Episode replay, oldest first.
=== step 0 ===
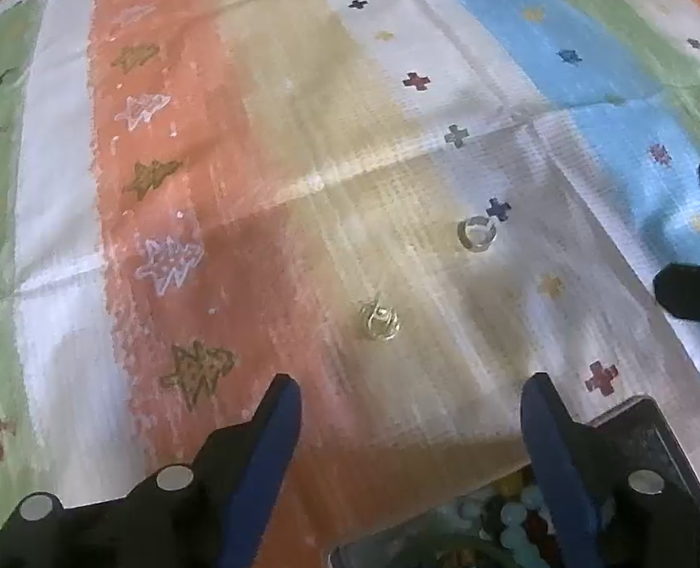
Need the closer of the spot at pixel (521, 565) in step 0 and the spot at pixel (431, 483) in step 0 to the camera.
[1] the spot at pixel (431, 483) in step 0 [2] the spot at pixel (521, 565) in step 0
[2] the spot at pixel (521, 565) in step 0
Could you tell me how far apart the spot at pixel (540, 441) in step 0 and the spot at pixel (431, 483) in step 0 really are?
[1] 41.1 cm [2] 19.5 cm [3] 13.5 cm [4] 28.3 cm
[3] 13.5 cm
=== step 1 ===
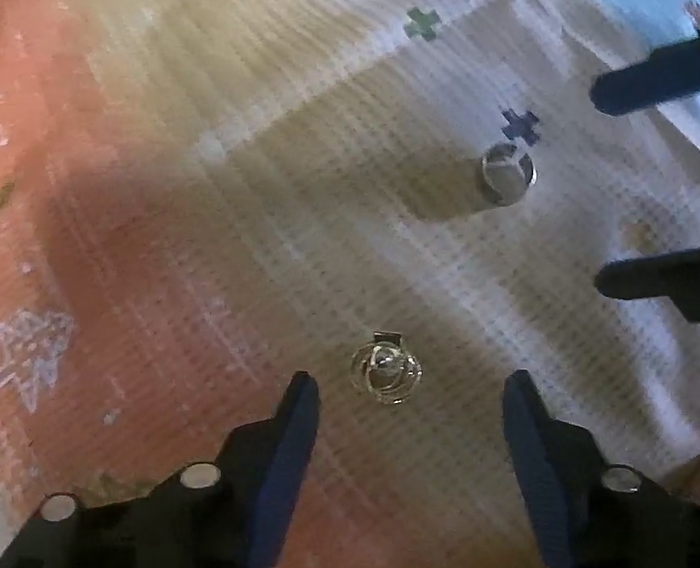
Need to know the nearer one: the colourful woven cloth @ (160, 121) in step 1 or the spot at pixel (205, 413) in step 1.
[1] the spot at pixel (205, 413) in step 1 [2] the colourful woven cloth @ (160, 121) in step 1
[1] the spot at pixel (205, 413) in step 1
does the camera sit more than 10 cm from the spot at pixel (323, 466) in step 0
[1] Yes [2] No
[1] Yes
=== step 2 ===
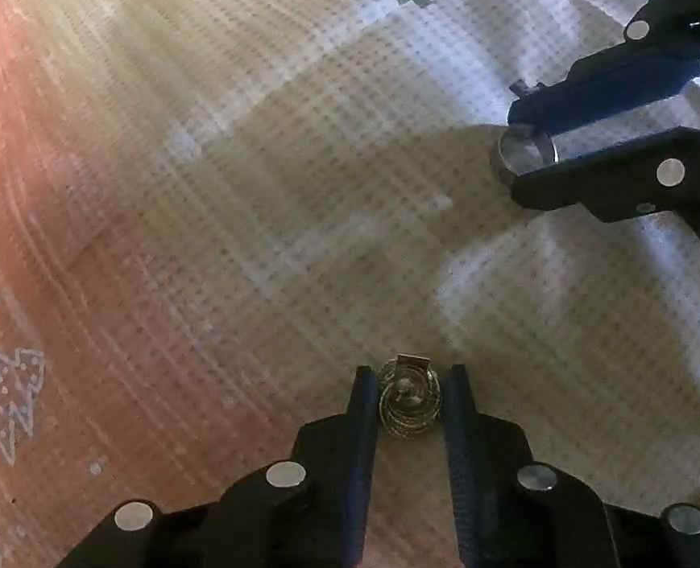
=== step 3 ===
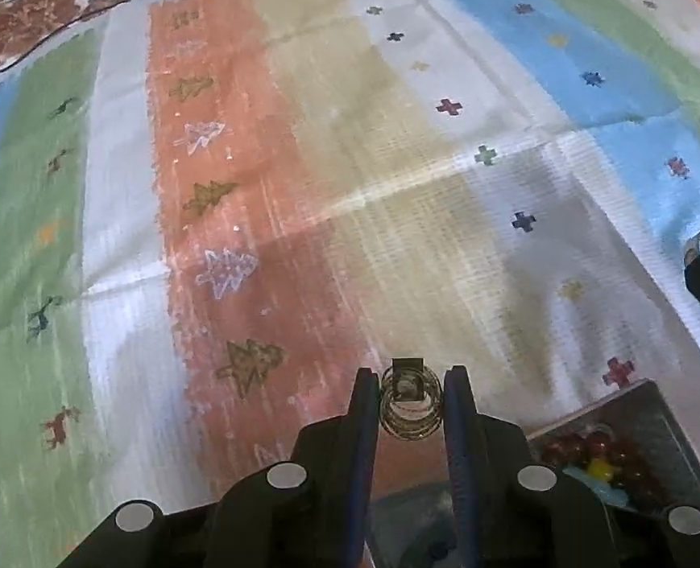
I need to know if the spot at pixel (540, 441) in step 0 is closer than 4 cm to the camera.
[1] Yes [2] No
[2] No
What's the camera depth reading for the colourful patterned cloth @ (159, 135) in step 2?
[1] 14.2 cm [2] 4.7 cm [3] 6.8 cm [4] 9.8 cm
[1] 14.2 cm
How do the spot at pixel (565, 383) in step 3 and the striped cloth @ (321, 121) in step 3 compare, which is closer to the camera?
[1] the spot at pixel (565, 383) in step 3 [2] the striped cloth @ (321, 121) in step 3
[1] the spot at pixel (565, 383) in step 3
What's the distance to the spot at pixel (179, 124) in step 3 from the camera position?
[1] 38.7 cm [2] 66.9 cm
[1] 38.7 cm
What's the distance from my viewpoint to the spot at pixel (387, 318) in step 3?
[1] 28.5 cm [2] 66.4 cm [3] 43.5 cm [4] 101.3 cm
[1] 28.5 cm
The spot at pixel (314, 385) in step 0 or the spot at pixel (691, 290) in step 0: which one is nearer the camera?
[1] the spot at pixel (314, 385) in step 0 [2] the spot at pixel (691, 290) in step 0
[2] the spot at pixel (691, 290) in step 0
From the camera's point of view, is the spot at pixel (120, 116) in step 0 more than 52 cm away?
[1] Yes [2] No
[2] No
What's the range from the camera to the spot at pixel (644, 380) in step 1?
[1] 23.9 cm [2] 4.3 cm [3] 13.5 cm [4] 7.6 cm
[3] 13.5 cm
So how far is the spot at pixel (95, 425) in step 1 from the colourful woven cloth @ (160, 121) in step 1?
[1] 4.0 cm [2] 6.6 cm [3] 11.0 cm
[3] 11.0 cm
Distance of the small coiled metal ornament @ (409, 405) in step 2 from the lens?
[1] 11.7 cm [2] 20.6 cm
[1] 11.7 cm
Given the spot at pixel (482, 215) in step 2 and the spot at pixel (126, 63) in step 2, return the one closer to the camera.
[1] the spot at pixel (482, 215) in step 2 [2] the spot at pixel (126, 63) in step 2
[1] the spot at pixel (482, 215) in step 2
